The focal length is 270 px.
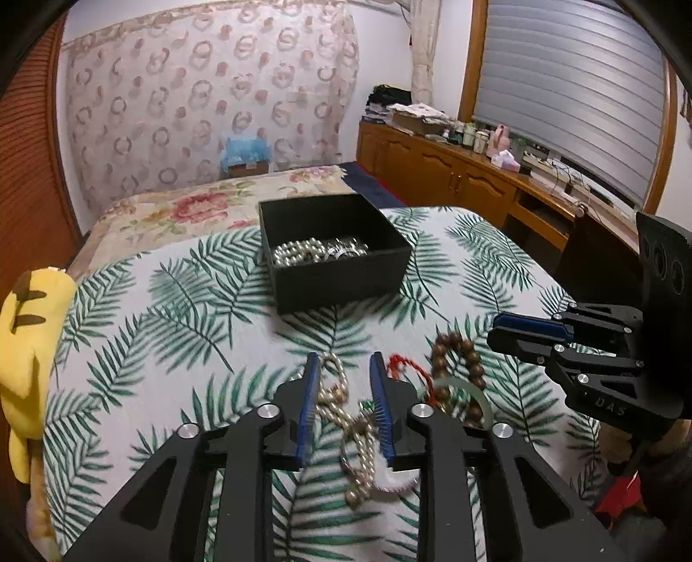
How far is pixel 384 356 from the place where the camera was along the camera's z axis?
0.218 meters

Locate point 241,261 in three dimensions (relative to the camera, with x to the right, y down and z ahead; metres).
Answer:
(-0.119, -0.037, 0.288)

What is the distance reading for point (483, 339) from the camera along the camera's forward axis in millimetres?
240

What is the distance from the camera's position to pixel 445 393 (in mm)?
186

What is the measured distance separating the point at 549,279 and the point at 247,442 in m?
0.457

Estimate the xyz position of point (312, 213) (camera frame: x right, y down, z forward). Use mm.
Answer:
(-40, -97, 307)

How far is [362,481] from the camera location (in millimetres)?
142

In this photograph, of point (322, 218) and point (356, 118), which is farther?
point (356, 118)

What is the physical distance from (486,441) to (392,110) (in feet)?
6.960

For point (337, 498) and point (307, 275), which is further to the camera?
point (307, 275)

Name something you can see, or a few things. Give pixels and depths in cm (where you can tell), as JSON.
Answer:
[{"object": "black open box", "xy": [341, 263], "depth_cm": 21.7}, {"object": "pearl necklace", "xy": [350, 432]}, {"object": "floral bedspread", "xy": [194, 202], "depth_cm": 101.5}, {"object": "green bangle", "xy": [472, 391]}, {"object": "brown bead bracelet", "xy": [462, 359]}, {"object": "red cord", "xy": [411, 368]}]

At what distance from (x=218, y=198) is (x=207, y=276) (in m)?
0.998

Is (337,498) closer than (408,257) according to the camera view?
Yes

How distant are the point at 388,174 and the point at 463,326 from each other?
1.908 metres

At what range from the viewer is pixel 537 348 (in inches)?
5.11

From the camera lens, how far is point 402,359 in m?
0.210

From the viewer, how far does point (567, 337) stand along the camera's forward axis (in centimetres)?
12.3

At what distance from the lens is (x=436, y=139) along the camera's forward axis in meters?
1.466
